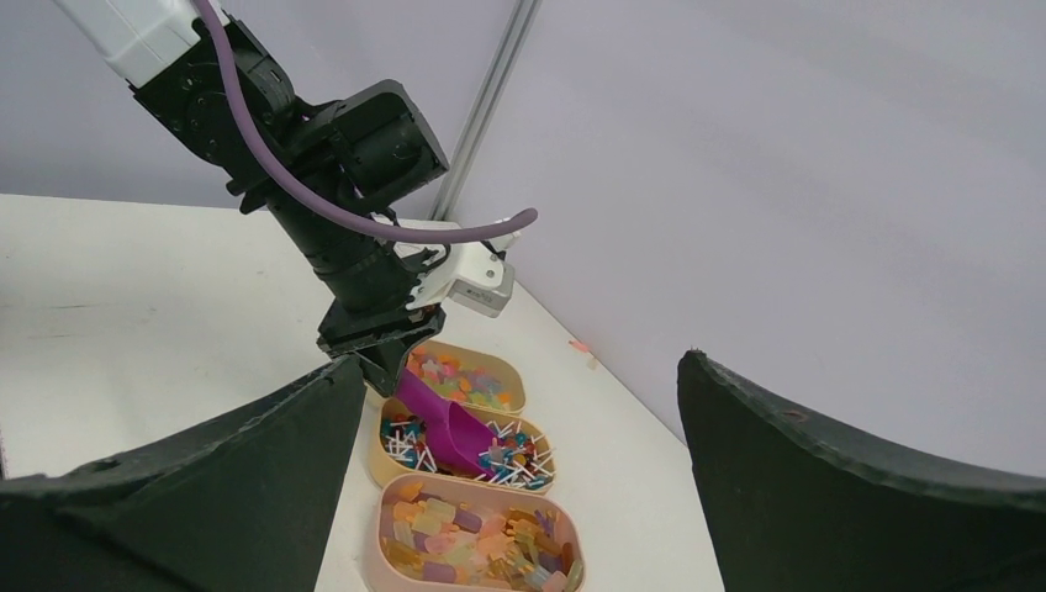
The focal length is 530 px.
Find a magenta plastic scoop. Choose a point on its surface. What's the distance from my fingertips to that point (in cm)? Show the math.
Where the fingertips would meet: pixel (518, 364), depth ~ 14.9 cm
Magenta plastic scoop: pixel (459, 437), depth ~ 53.5 cm
Ahead = object depth - fingertip depth = 53.5 - 14.9 = 38.6 cm
Right of the fingertips ~ -6.3 cm
Down from the fingertips ~ 11.9 cm
Distance = sqrt(ahead**2 + right**2 + down**2) = sqrt(38.6**2 + (-6.3)**2 + 11.9**2) = 40.9 cm
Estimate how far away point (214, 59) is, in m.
0.293
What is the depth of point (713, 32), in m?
0.718
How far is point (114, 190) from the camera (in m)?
0.706
